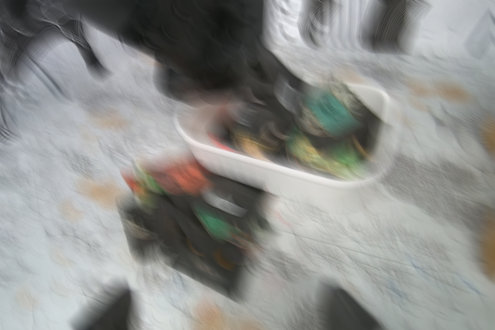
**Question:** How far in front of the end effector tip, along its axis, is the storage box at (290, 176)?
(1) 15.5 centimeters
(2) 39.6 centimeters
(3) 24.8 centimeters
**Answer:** 1

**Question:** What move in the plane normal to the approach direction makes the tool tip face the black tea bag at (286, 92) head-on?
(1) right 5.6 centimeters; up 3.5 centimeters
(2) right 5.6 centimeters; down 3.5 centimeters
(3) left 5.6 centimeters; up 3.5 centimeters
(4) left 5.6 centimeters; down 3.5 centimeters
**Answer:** 1

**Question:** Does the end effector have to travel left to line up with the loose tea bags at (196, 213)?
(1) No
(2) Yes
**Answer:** 2

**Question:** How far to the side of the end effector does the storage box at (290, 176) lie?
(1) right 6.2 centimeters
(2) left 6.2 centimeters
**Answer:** 1

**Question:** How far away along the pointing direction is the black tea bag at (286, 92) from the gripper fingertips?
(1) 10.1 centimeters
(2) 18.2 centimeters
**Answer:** 2

